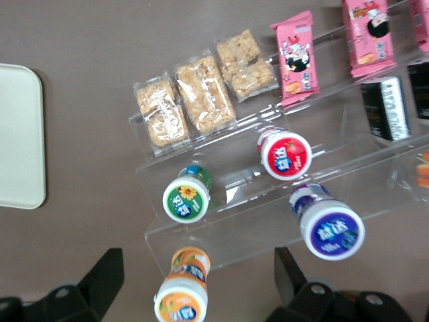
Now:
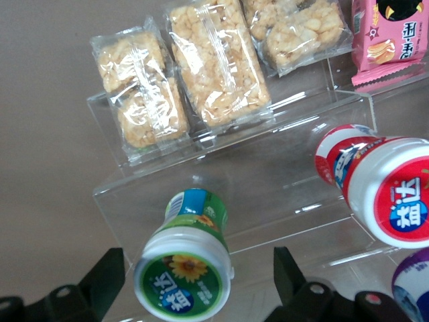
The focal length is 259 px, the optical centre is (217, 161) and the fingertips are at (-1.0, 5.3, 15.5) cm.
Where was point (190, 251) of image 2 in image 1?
[188, 184]
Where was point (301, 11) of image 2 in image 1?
[249, 67]
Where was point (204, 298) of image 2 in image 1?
[195, 208]
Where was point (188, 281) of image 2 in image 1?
[188, 199]
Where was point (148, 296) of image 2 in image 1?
[170, 208]
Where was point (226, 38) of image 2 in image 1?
[208, 82]
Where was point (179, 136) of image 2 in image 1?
[183, 138]
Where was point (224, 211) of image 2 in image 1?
[209, 177]
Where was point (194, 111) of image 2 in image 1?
[192, 123]
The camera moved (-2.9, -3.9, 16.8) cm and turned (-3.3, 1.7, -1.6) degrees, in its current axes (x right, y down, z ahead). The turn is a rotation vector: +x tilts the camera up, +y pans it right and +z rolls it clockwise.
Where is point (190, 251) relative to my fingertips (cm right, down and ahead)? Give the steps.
Same point in image 1: (188, 184)
Lens distortion: small
Corrected for the turn = (188, 184) rotated by (3.3, -1.7, 1.6) degrees = (180, 168)
Shift in y = 168 - 251 = -83 px
Pixels from centre = 168 - 161 = 7 px
Depth = (focal length * move down - pixels from centre * move ahead) / shift = (259 * (-3.9) - 7 * 16.8) / (-83) = (-1010.1 - 117.6) / (-83) = -1127.7 / (-83) = 13.6 cm
Right of the camera = (x - centre x) * depth / focal length = (190 - 217) * 13.6 / 259 = -1.4 cm
Down from the camera = (y - centre y) * depth / focal length = (251 - 161) * 13.6 / 259 = 4.7 cm
Offset = (right, down, depth) - fingertips = (-1.4, 4.7, 13.6) - (-1.0, 5.3, 15.5) = (-0.4, -0.6, -1.9) cm
Would the fingertips close on that exact spot? yes
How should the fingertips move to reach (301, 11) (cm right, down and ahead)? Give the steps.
Same point in image 1: (249, 67)
Lens distortion: small
Corrected for the turn = (249, 67) rotated by (3.3, -1.7, 1.6) degrees = (245, 51)
Shift in x = 245 - 301 = -56 px
Pixels from centre = 245 - 217 = 28 px
Depth = (focal length * move right - pixels from centre * move ahead) / shift = (259 * (-2.9) - 28 * 16.8) / (-56) = (-751.1 - 470.4) / (-56) = -1221.5 / (-56) = 21.8 cm
Right of the camera = (x - centre x) * depth / focal length = (301 - 217) * 21.8 / 259 = 7.1 cm
Down from the camera = (y - centre y) * depth / focal length = (11 - 161) * 21.8 / 259 = -12.6 cm
Offset = (right, down, depth) - fingertips = (7.1, -12.6, 21.8) - (-1.0, 5.3, 15.5) = (8.1, -17.9, 6.3) cm
Would the fingertips close on that exact spot? no
